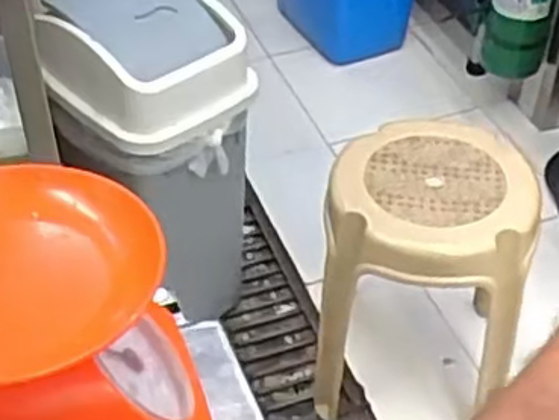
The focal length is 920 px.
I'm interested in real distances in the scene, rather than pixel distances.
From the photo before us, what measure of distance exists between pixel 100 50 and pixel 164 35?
10.5 centimetres

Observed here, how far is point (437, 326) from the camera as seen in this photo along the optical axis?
1.723 m

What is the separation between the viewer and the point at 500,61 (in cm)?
204.2

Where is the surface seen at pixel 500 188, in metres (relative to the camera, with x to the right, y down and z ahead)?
(0.328, -0.031, 1.395)

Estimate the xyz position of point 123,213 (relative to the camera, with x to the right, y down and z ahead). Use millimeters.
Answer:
(-89, 2, 520)

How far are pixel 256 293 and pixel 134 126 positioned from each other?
605mm

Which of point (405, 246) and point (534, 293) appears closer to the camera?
point (405, 246)

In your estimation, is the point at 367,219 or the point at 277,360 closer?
the point at 367,219

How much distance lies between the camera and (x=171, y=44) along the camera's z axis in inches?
54.81

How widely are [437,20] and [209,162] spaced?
3.400 feet

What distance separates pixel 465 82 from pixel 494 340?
3.753 feet

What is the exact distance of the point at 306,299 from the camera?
1818 mm

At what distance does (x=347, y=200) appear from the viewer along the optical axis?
1387mm

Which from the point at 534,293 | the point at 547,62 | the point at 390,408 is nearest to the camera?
the point at 390,408

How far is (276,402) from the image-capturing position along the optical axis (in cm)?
165.4

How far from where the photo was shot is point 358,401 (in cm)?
164.3

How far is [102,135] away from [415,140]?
496 millimetres

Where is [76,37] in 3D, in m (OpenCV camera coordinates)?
(-0.303, -0.258, 1.368)

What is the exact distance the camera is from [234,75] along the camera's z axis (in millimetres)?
1418

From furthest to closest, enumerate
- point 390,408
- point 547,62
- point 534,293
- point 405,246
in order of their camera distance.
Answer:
point 547,62, point 534,293, point 390,408, point 405,246

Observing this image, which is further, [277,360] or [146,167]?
[277,360]

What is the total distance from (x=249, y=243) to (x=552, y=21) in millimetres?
797

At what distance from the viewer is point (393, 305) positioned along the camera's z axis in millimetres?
1713
